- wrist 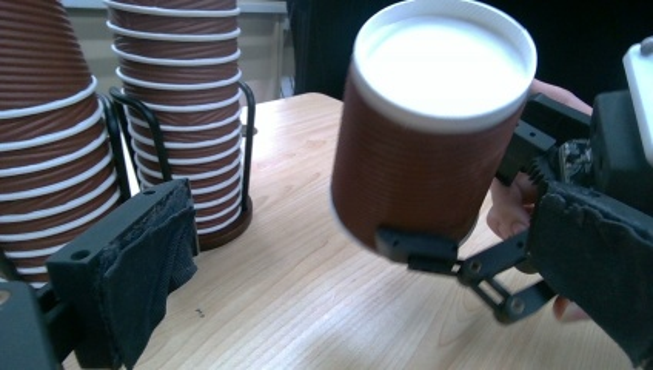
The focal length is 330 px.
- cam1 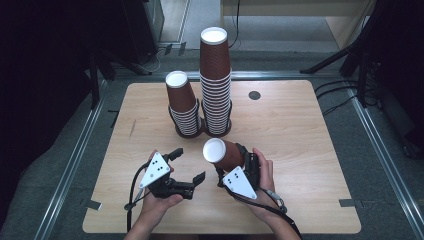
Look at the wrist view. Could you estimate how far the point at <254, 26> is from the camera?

Roughly 175.9 cm.

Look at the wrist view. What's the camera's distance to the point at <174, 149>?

Roughly 24.2 cm.

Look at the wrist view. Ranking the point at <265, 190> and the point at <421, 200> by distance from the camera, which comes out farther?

The point at <265, 190>.

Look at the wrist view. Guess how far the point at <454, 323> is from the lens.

Roughly 25.3 cm.

